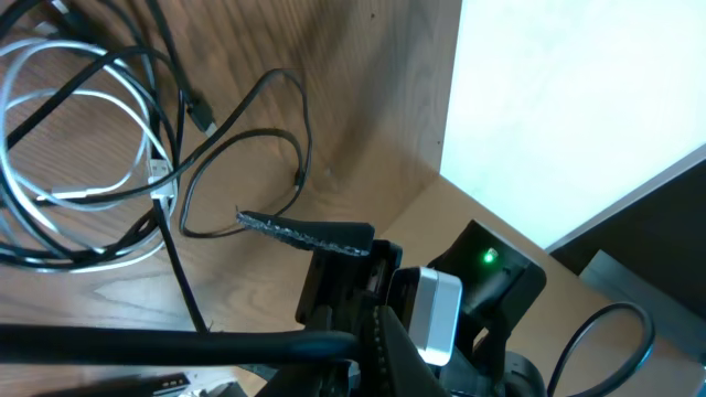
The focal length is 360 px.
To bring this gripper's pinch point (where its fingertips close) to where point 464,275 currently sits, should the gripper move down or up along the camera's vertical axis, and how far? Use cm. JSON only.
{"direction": "down", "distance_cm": 2.2}

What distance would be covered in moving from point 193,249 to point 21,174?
0.690 ft

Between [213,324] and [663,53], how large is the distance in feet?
2.433

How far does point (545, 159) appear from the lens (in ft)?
2.273

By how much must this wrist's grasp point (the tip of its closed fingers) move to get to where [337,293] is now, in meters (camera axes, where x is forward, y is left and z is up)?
(0.146, 0.012, -0.030)

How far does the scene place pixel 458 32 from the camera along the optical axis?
22.68 inches

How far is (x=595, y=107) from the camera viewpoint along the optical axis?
52.7 cm

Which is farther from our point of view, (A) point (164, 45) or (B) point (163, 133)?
(B) point (163, 133)

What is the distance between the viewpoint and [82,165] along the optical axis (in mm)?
262

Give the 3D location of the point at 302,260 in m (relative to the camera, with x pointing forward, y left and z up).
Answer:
(0.727, 0.107, -0.126)

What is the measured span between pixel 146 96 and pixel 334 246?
0.595 feet

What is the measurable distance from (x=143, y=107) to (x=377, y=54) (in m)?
0.284

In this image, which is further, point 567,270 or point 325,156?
point 567,270

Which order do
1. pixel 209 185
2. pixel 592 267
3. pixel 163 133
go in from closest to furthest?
pixel 163 133 → pixel 209 185 → pixel 592 267

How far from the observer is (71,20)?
0.667 feet

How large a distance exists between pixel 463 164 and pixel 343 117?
21.01 inches

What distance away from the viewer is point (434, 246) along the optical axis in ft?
3.309

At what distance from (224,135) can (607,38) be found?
46.8 cm

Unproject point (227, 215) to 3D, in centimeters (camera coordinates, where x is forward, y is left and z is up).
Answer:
(43.7, 15.6, -2.0)

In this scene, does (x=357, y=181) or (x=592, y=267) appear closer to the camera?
(x=357, y=181)

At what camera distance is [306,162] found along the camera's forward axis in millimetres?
489

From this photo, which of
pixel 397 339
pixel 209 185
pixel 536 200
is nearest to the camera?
pixel 397 339

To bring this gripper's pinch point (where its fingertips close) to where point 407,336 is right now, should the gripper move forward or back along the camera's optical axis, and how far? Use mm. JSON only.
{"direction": "back", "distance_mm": 21}

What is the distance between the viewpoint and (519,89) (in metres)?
0.599

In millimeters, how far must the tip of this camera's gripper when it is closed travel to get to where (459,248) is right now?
192

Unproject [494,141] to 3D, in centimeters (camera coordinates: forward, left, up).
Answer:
(75.8, -29.5, 12.1)

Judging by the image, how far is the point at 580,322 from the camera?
0.878 meters
